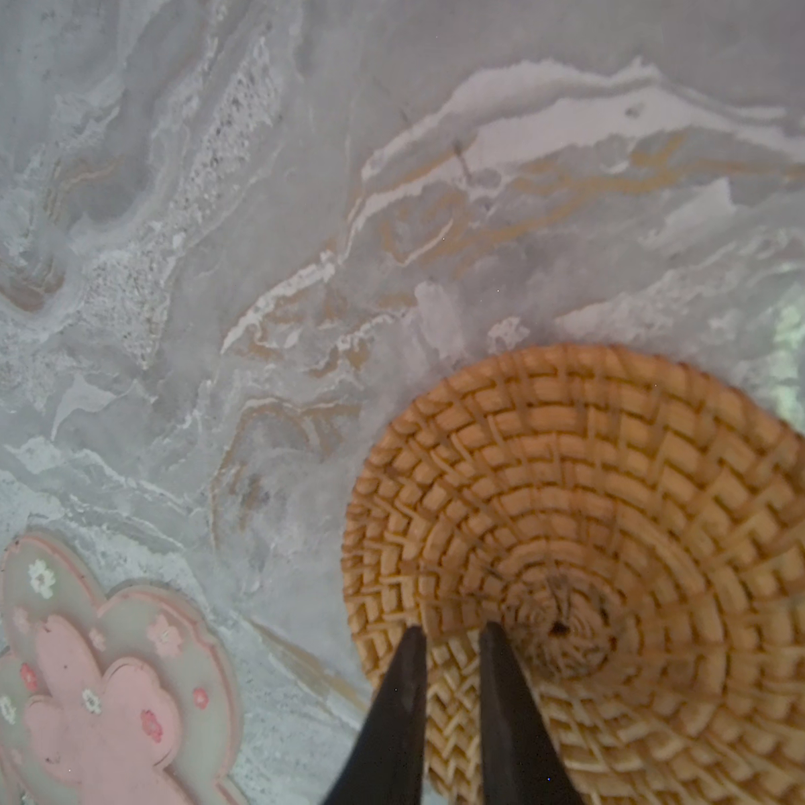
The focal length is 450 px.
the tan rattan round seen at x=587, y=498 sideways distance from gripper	2.7 centimetres right
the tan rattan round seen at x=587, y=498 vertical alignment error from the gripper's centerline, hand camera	3.4 centimetres up
